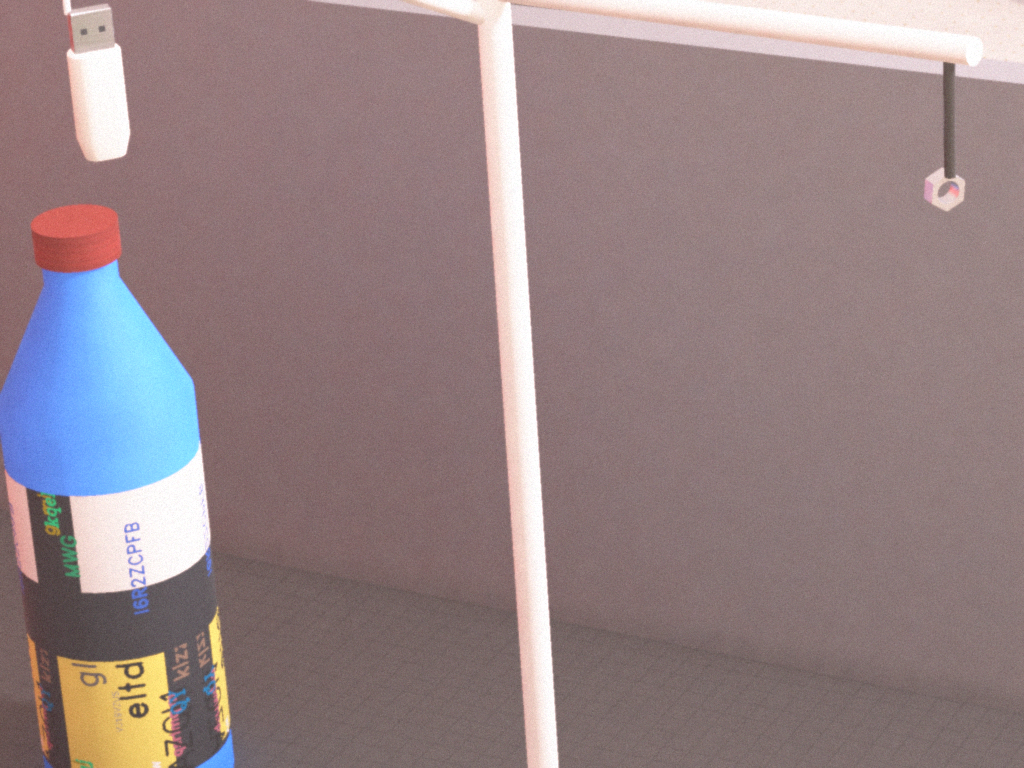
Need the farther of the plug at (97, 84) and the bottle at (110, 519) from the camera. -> The bottle.
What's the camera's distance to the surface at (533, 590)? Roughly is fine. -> About 1.1 metres.
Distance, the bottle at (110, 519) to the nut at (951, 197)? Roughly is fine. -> About 0.4 metres.
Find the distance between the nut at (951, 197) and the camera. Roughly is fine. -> About 1.0 metres.
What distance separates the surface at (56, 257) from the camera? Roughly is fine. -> About 1.2 metres.
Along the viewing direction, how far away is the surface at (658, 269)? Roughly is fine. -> About 1.3 metres.
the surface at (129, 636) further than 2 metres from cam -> No.
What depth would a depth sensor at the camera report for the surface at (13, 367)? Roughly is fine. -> About 1.2 metres.
